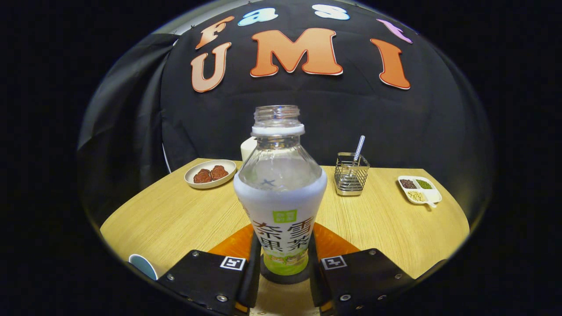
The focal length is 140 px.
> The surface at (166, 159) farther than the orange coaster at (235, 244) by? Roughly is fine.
That's about 0.75 metres.
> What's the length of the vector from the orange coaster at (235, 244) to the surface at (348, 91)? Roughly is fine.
Just about 0.54 metres.
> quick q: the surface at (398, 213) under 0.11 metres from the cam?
no
